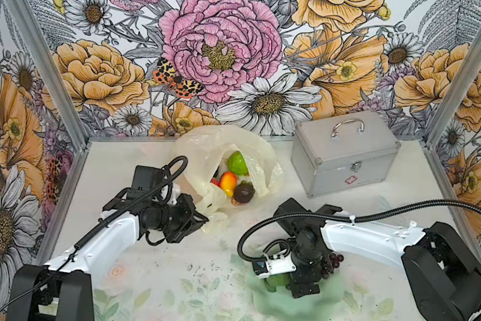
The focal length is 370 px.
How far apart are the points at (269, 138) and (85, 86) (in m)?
0.622
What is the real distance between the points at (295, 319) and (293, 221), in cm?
23.2
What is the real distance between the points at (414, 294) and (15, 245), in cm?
90.4
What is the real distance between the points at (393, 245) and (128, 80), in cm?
89.8
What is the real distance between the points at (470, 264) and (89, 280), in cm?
51.5
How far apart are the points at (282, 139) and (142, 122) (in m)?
0.484
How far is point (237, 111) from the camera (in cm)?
120.9
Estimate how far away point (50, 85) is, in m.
1.079
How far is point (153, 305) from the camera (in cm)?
87.9
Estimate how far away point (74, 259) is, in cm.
49.9
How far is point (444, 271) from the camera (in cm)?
49.7
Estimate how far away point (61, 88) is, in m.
1.109
